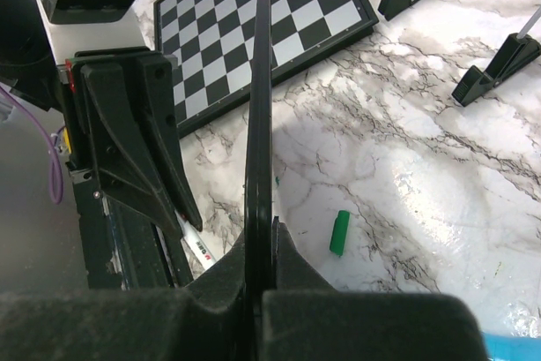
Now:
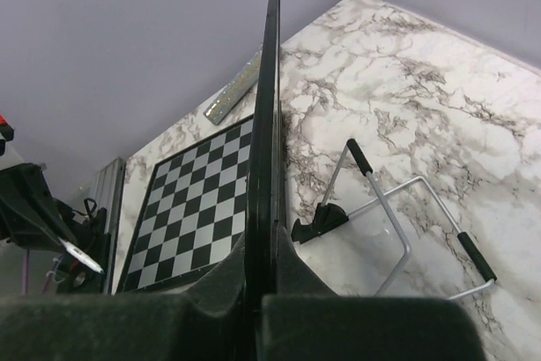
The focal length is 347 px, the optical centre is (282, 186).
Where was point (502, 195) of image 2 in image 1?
out of view
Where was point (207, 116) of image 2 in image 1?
out of view
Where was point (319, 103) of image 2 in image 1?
out of view
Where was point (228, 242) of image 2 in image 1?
[296, 39]
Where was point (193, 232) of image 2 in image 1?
[241, 46]
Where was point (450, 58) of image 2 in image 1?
out of view
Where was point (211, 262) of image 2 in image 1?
[281, 63]
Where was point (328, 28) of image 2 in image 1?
out of view
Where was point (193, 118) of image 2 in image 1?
out of view
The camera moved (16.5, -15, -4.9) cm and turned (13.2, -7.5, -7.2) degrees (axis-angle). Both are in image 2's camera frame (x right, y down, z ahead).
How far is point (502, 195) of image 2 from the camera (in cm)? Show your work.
Same point in image 1: out of view, so can't triangulate
Depth: about 35.1 cm
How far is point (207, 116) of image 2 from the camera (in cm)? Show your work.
Same point in image 1: out of view, so can't triangulate
Depth: about 73.6 cm
